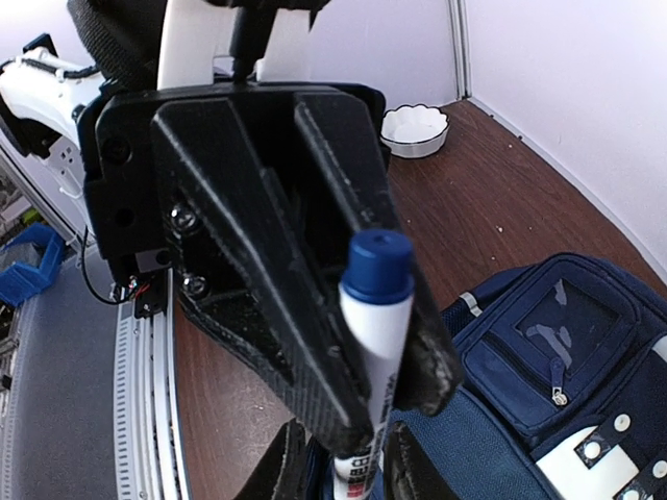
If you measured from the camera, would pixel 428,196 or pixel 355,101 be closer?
Pixel 355,101.

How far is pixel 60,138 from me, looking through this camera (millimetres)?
321 millimetres.

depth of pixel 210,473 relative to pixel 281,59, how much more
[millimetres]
261 millimetres.

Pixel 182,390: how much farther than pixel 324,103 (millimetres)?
358 millimetres.

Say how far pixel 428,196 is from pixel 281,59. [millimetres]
494 millimetres.

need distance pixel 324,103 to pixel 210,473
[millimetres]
450 millimetres.

